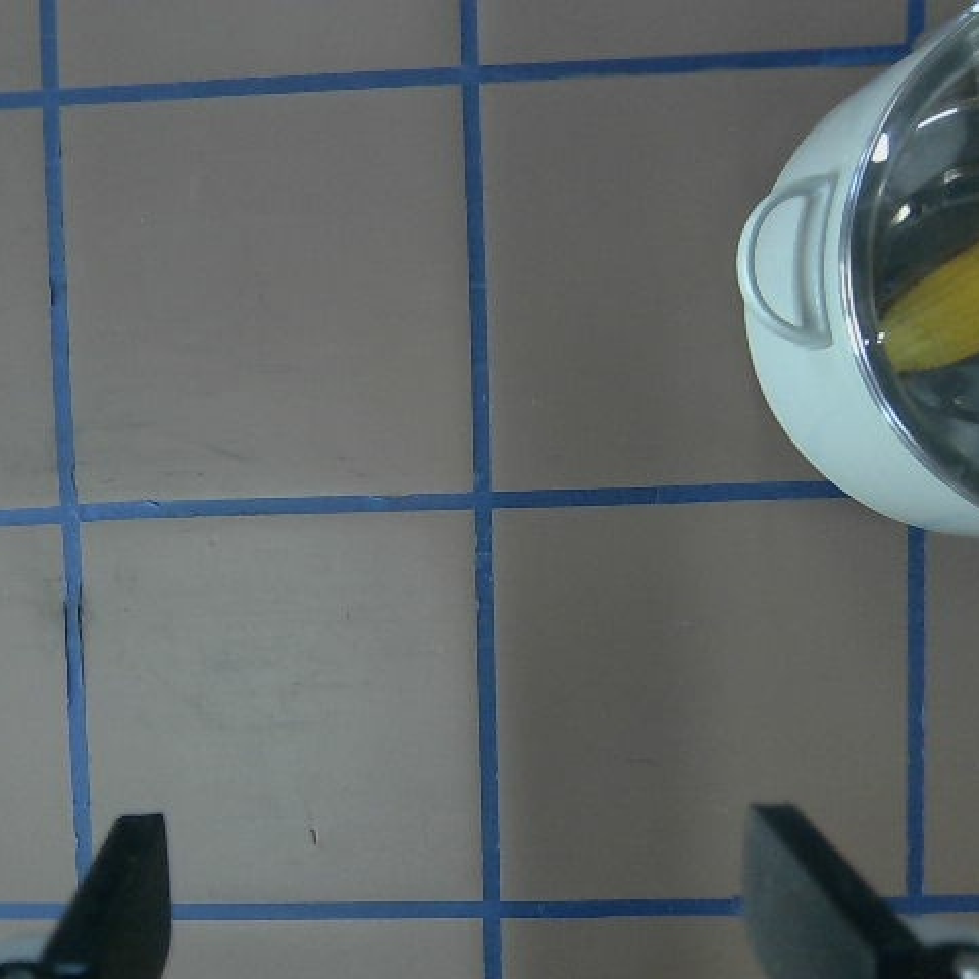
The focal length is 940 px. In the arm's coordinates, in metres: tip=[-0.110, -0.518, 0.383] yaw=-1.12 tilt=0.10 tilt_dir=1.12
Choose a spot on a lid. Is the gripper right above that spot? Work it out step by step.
Lid: pixel (933, 253)
Spot straight below the gripper: (437, 573)
Gap right in the image ≈ 0.251 m
Gap up in the image ≈ 0.166 m
Image right, in the arm's axes = (cos(yaw), sin(yaw)) = (cos(-1.12), sin(-1.12)) = (0.436, -0.900)
Image up, in the arm's axes = (-sin(yaw), cos(yaw)) = (0.900, 0.436)
Move = gap right × image right + gap up × image up = 0.251 × (0.436, -0.900) + 0.166 × (0.900, 0.436) = (0.259, -0.154) m
Goal = tip + move = (-0.110, -0.518) + (0.259, -0.154) = (0.149, -0.672) m
Length of the move = √(0.259² + (-0.154)²) = 0.301 m
Lined up (within 0.02 m)? 0.301 ≥ 0.02, so no
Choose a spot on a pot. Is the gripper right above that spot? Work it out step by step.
Pot: pixel (865, 366)
Spot straight below the gripper: (437, 573)
Gap right in the image ≈ 0.178 m
Gap up in the image ≈ 0.101 m
Image right, in the arm's axes = (cos(yaw), sin(yaw)) = (cos(-1.12), sin(-1.12)) = (0.436, -0.900)
Image up, in the arm's axes = (-sin(yaw), cos(yaw)) = (0.900, 0.436)
Move = gap right × image right + gap up × image up = 0.178 × (0.436, -0.900) + 0.101 × (0.900, 0.436) = (0.169, -0.116) m
Goal = tip + move = (-0.110, -0.518) + (0.169, -0.116) = (0.059, -0.634) m
Length of the move = √(0.169² + (-0.116)²) = 0.205 m
Lined up (within 0.02 m)? 0.205 ≥ 0.02, so no
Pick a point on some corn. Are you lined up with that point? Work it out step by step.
Corn: pixel (965, 306)
Spot straight below the gripper: (437, 573)
Gap right in the image ≈ 0.246 m
Gap up in the image ≈ 0.133 m
Image right, in the arm's axes = (cos(yaw), sin(yaw)) = (cos(-1.12), sin(-1.12)) = (0.436, -0.900)
Image up, in the arm's axes = (-sin(yaw), cos(yaw)) = (0.900, 0.436)
Move = gap right × image right + gap up × image up = 0.246 × (0.436, -0.900) + 0.133 × (0.900, 0.436) = (0.227, -0.163) m
Goal = tip + move = (-0.110, -0.518) + (0.227, -0.163) = (0.117, -0.681) m
Length of the move = √(0.227² + (-0.163)²) = 0.279 m
Lined up (within 0.02 m)? 0.279 ≥ 0.02, so no
